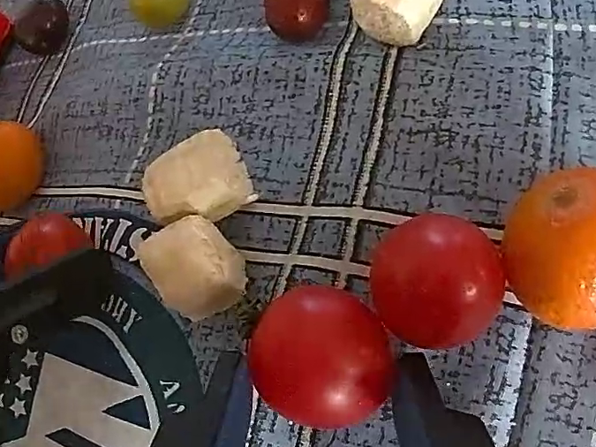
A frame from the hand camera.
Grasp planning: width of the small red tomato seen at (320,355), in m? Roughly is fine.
0.03m
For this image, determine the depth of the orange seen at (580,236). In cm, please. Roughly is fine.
10cm
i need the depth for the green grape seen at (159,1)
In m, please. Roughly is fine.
0.19m
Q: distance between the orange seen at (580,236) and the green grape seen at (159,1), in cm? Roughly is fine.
17cm
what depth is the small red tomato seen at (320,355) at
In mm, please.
110mm
